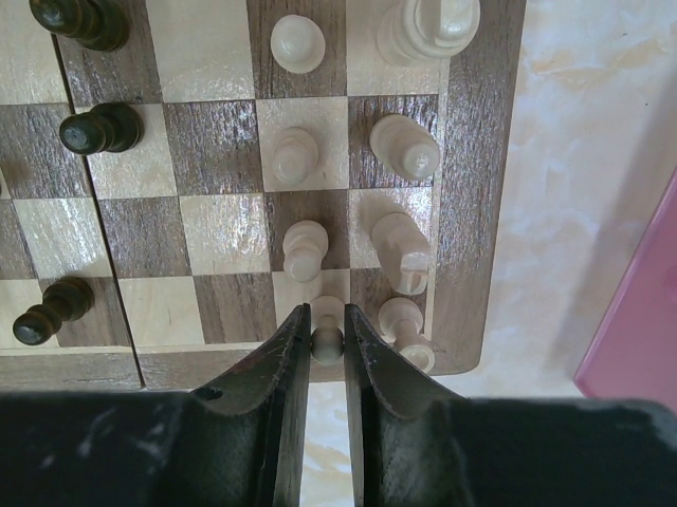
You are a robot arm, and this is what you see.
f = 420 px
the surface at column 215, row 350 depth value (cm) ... 17
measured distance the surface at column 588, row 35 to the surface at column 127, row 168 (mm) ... 173
